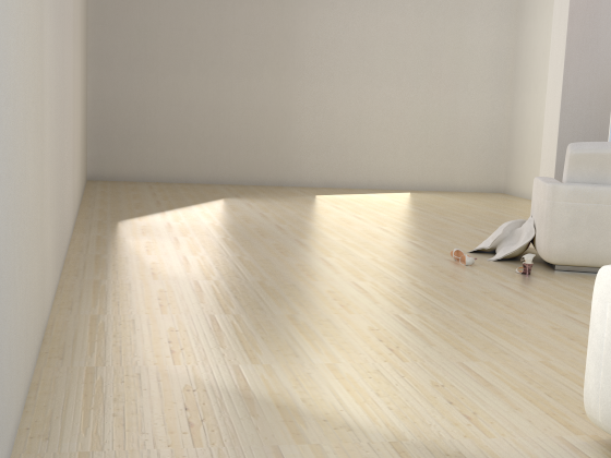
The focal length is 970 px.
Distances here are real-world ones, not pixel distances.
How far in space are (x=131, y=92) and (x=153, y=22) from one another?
0.87 metres

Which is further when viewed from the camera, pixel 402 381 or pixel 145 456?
pixel 402 381

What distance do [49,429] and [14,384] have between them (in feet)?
0.67

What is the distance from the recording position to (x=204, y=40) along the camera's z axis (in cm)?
1191

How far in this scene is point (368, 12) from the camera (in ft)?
40.2

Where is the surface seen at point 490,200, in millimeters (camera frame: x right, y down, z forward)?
(2246, -350, 11703)

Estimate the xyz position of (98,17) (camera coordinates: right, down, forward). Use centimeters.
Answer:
(-243, -248, 1164)

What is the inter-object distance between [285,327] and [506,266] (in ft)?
8.36

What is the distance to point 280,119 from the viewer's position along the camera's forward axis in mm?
12209

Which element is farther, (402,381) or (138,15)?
(138,15)

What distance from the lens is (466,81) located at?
1261 centimetres

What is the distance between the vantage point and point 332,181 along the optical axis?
1244 centimetres

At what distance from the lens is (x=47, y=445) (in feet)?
8.95

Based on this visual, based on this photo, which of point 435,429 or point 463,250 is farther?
point 463,250

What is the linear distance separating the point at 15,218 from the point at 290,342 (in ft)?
5.16

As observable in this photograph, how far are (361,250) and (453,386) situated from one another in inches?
136

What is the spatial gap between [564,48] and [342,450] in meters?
7.70

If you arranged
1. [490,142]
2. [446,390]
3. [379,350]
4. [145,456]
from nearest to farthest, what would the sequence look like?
[145,456] < [446,390] < [379,350] < [490,142]

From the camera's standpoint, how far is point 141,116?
39.0 feet

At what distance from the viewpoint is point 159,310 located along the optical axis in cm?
459

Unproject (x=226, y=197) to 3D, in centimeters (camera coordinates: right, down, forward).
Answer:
(-84, -33, 1040)

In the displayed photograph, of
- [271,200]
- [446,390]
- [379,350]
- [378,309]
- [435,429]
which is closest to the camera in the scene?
[435,429]

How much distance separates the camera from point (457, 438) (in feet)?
9.55
